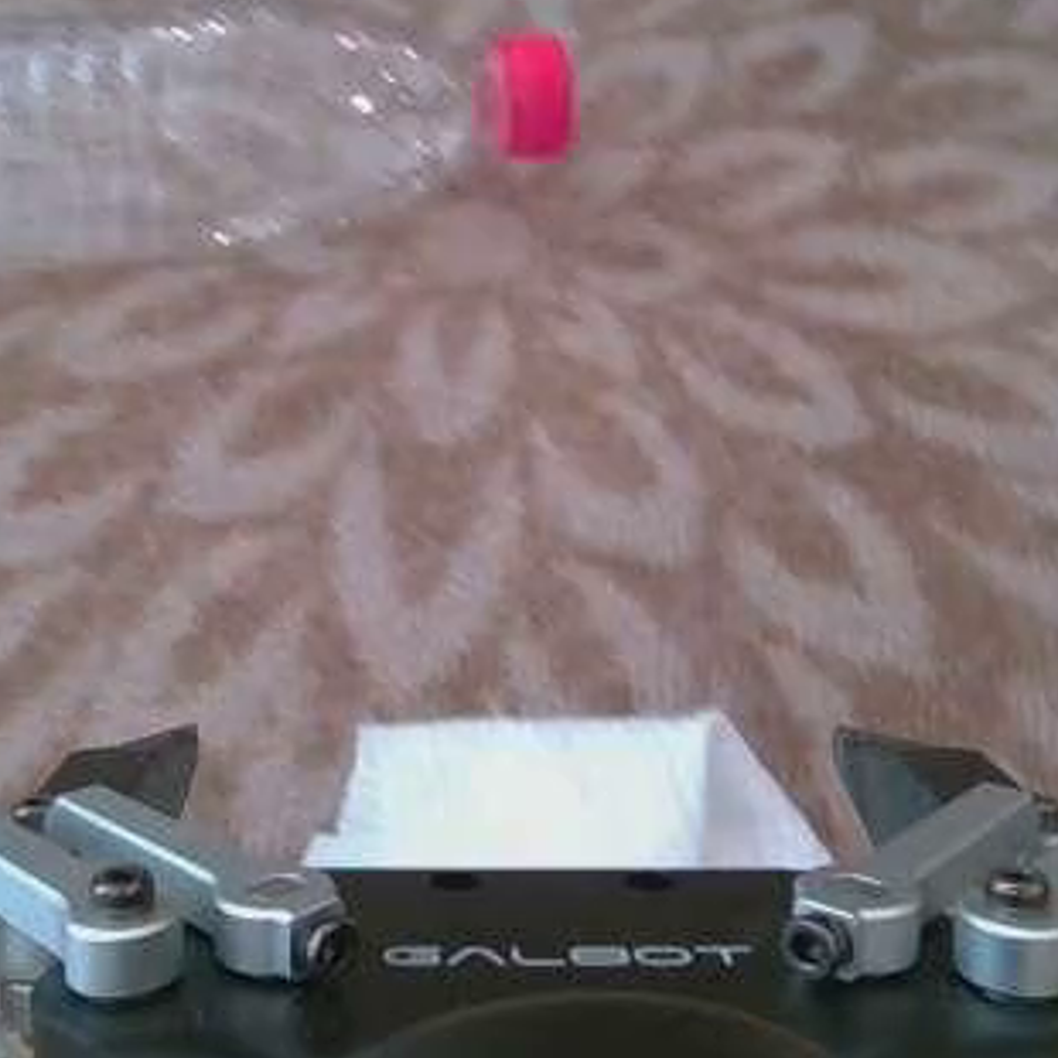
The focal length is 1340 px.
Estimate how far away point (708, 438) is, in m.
0.312
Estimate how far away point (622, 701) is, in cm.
27.1
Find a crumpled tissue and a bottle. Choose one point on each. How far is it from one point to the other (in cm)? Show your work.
Crumpled tissue: at (558, 786), depth ≈ 25.1 cm
Bottle: at (63, 134), depth ≈ 35.8 cm
Difference in the image plane ≈ 19.3 cm
Depth difference = 35.8 - 25.1 = 10.7 cm
Total distance = √(difference in the image plane² + depth difference²) = √(19.3² + 10.7²) = 22.1 cm
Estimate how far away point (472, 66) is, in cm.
39.6
